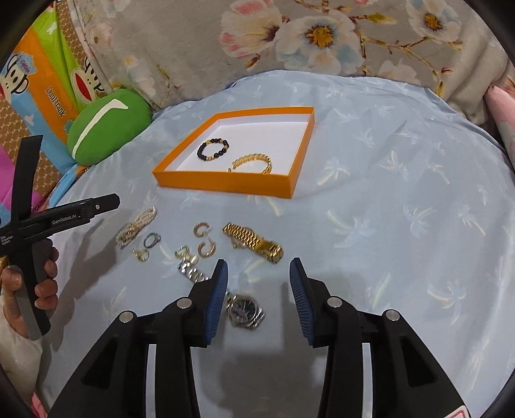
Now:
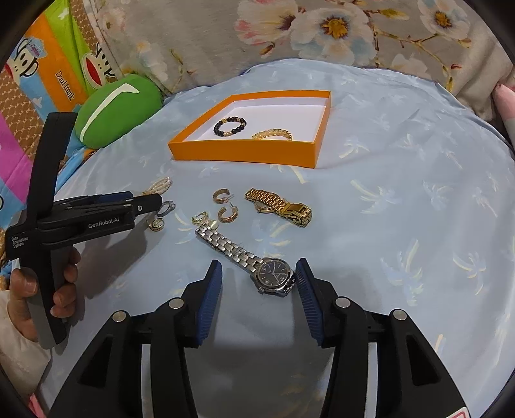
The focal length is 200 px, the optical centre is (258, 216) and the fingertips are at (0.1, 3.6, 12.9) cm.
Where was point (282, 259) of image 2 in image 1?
[252, 297]
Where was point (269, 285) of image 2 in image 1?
[240, 320]
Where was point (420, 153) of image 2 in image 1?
[403, 173]
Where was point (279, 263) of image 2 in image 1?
[249, 300]
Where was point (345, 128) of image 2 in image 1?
[326, 148]
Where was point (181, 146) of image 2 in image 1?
[164, 174]
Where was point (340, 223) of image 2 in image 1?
[311, 259]
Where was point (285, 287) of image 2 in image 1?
[253, 323]
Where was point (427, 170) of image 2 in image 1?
[409, 193]
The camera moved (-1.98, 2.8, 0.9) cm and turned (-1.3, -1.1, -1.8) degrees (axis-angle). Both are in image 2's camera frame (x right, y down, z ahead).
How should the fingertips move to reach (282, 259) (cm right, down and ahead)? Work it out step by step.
Same point in image 1: (252, 297)
Lens distortion: too large to triangulate
Depth by eye ≈ 13.2 cm
Right of the camera = (x - centre x) · depth / focal length = (282 - 258) · 13.2 / 200 = 1.6 cm
Down from the camera = (y - centre y) · depth / focal length = (259 - 216) · 13.2 / 200 = 2.8 cm
Offset = (right, down, depth) - fingertips = (1.6, 2.8, 13.2) - (0.1, 3.6, 12.9) = (1.5, -0.8, 0.3) cm
Is that point where the fingertips would close? yes
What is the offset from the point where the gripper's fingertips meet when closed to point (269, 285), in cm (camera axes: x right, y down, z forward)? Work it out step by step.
Same point in image 1: (240, 320)
Lens distortion: too large to triangulate
Depth by eye ≈ 12.2 cm
Right of the camera ≈ 0.7 cm
Down from the camera ≈ 4.4 cm
Offset = (right, down, depth) - fingertips = (0.7, 4.4, 12.2) - (0.1, 3.6, 12.9) = (0.6, 0.8, -0.7) cm
Is that point where the fingertips would close? yes
